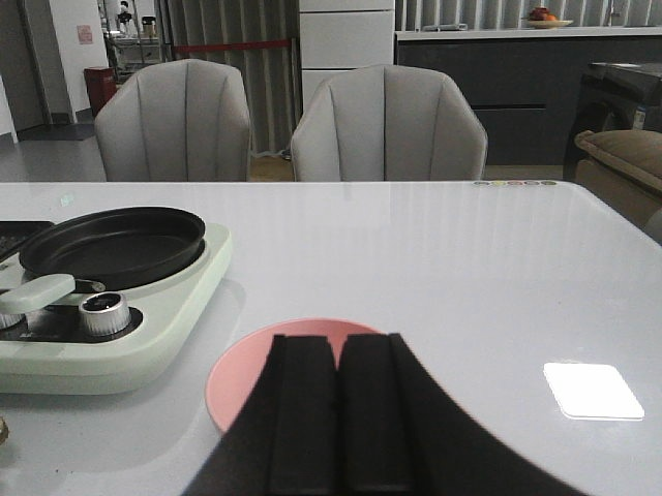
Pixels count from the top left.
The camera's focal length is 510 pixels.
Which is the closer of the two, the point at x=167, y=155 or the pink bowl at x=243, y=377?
the pink bowl at x=243, y=377

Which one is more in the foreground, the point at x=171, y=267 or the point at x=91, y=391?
the point at x=91, y=391

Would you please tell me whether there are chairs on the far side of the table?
Yes, there are.

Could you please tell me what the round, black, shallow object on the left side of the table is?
A black pan

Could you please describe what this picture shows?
A robot gripper's dark fingers reach over a white table with a pink round dish, a black pan on a pale cooking appliance and a small white square, with two grey chairs and a kitchen area behind.

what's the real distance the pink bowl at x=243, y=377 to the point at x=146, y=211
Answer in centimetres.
around 28.7 centimetres

